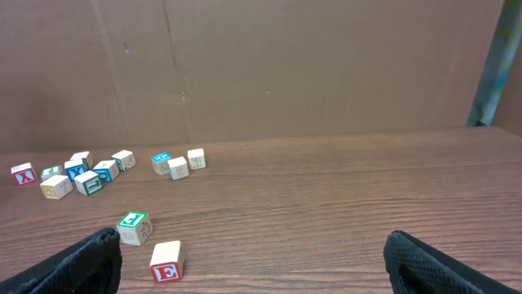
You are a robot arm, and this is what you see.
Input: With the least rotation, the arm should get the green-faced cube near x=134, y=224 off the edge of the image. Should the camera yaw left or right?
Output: Right.
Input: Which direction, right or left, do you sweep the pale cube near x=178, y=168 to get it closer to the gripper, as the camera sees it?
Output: Right.
